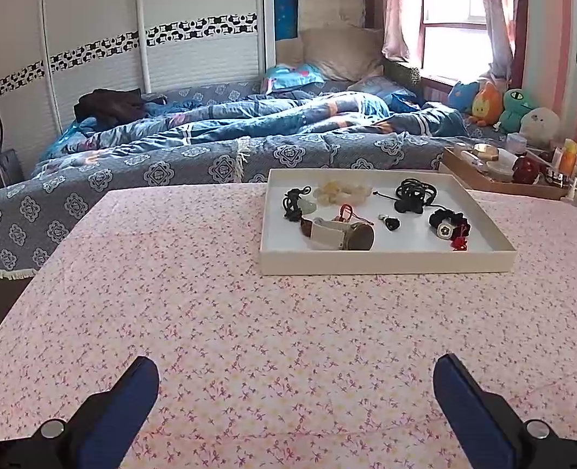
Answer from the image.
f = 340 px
(1) Please estimate how far pixel (x=27, y=426) lies from the shallow white tray at pixel (x=380, y=262). In centimeters, please. Return JSON.
Solution: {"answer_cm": 41.1}
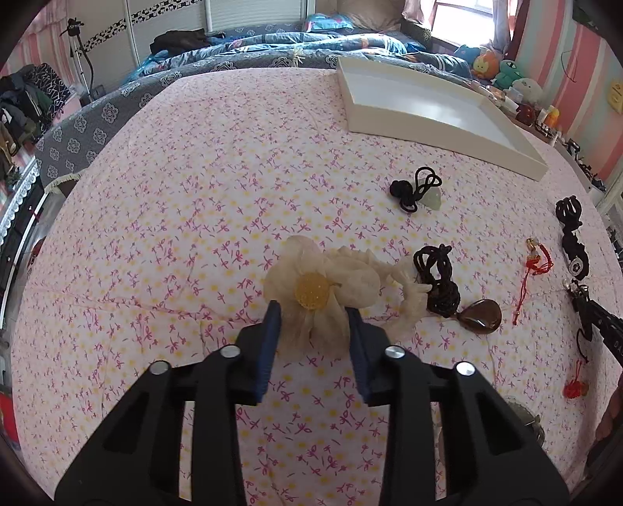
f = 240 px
(2) Please estimate how far the white tray at pixel (x=440, y=113) lies from pixel (x=123, y=288). In centimeters, please. Return JSON.
Solution: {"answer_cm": 44.5}
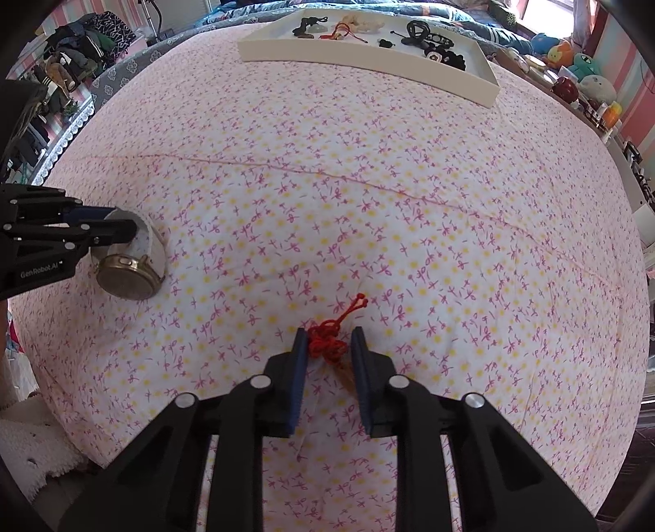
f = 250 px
(3) Please estimate how far pixel (x=188, y=309) lies from pixel (x=215, y=105). In centimeters, please. Return JSON.
Solution: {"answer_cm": 21.1}
